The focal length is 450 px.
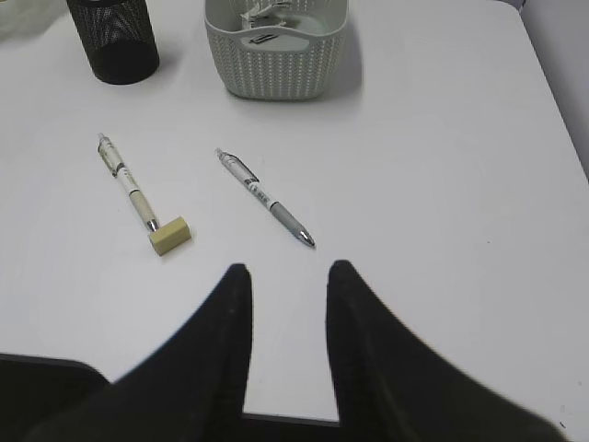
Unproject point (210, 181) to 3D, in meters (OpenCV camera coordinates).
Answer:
(-0.083, -0.021, 0.434)

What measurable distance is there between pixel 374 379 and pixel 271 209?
34.1cm

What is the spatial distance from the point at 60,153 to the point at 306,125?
0.249 meters

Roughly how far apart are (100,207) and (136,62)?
186 millimetres

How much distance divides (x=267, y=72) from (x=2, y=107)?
0.286 m

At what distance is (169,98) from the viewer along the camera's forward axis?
50.3cm

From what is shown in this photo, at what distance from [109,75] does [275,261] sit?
297 mm

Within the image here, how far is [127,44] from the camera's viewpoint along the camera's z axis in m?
0.487

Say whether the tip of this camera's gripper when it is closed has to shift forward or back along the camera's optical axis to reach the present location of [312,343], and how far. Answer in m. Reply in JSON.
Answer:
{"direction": "forward", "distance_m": 0.221}

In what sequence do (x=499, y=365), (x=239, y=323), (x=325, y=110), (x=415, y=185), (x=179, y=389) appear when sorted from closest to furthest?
(x=179, y=389), (x=239, y=323), (x=499, y=365), (x=415, y=185), (x=325, y=110)

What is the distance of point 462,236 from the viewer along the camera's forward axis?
0.406m

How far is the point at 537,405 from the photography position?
32.2cm

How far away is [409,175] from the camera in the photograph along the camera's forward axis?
1.466 ft

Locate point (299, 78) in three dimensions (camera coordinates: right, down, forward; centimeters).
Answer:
(0.3, -13.1, 47.1)

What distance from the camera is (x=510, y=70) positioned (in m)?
0.551

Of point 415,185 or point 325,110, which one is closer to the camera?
point 415,185

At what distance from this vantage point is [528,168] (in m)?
0.458

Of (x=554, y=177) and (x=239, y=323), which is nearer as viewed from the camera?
(x=239, y=323)

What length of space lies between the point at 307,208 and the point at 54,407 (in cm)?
24.6

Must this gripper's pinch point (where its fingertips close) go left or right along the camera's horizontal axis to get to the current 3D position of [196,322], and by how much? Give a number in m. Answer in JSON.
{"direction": "left", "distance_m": 0.018}

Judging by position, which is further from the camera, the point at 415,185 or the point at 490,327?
the point at 415,185

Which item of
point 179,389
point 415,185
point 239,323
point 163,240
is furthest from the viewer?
point 415,185

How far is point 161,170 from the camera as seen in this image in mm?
440

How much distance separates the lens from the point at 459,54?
1.860 ft

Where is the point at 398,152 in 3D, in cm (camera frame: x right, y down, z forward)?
(10.5, -5.3, 46.5)

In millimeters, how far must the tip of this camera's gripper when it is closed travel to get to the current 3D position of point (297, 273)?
258

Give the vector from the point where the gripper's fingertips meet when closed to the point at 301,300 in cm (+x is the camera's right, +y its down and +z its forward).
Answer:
(0.5, 5.2, 24.2)
